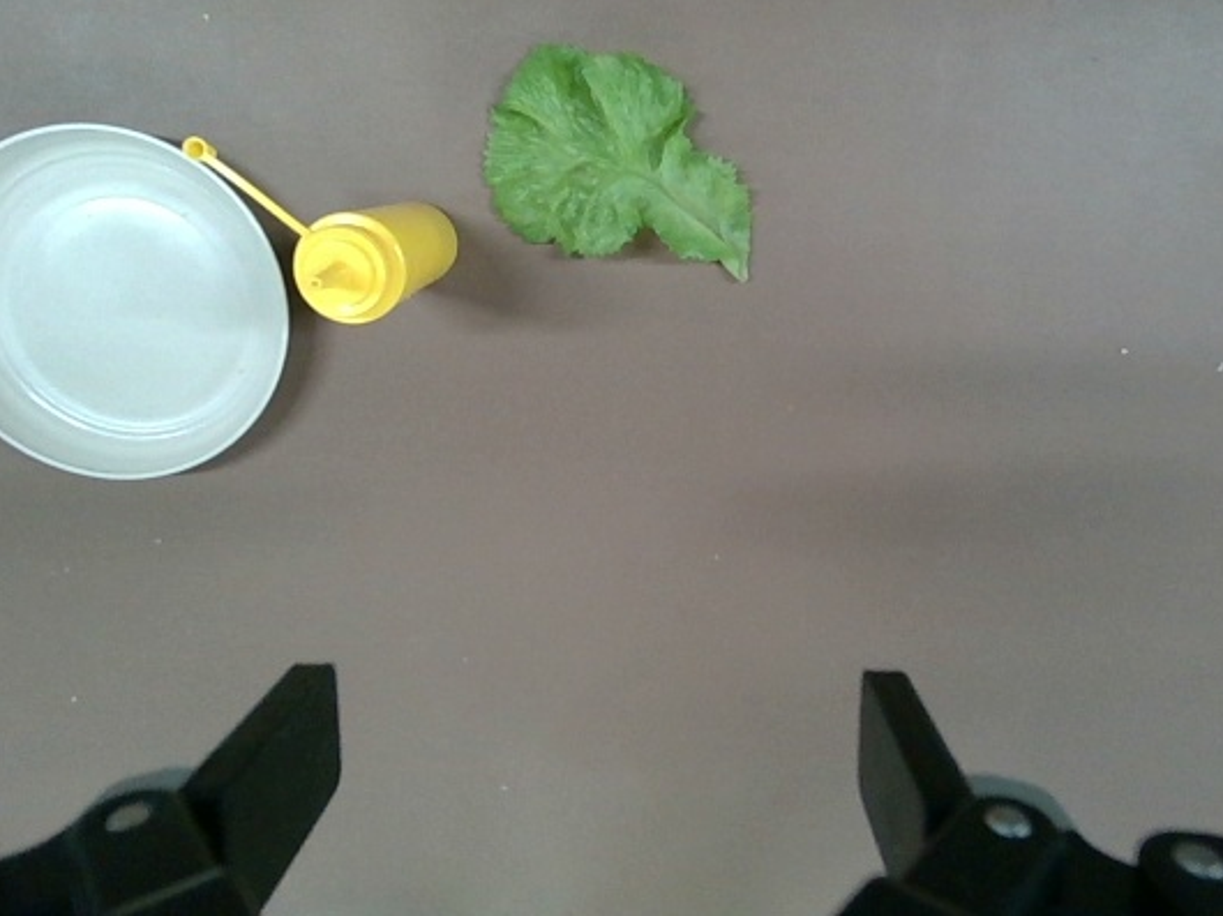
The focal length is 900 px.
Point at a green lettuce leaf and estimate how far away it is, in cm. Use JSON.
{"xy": [596, 164], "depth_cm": 50.1}
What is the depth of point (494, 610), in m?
0.565
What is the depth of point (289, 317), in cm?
52.1
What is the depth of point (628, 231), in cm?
49.4
